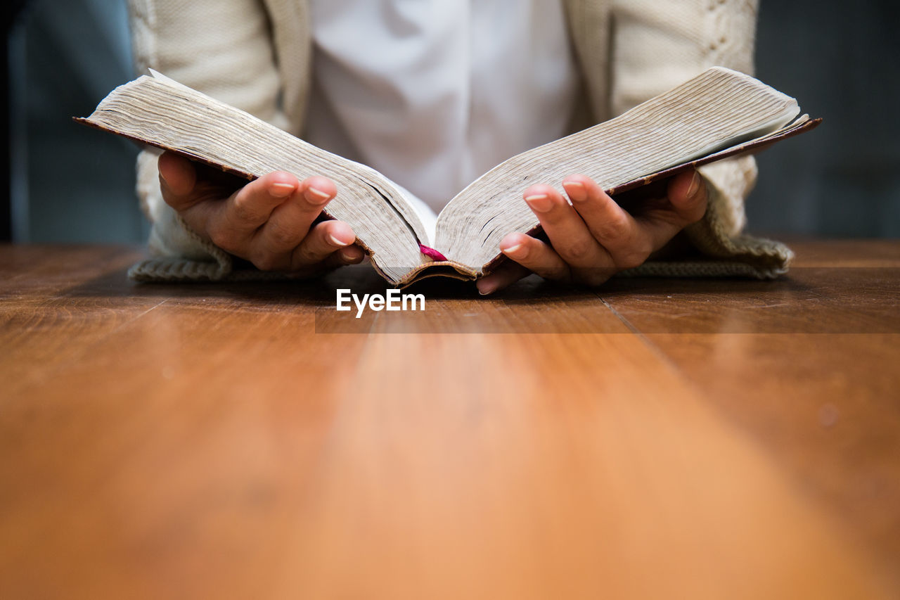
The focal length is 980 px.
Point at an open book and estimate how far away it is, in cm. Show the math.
Pixel: (498, 191)
Endpoints: (82, 121), (816, 121)
Apparent size = 816 - 82 = 734 px
Actual size ~ 29.0 cm
Depth = focal length * actual size / apparent size = 980 * 29.0 / 734 = 38.7 cm
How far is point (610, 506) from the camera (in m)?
0.229
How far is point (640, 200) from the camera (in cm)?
41.8
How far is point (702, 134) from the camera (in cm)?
37.4
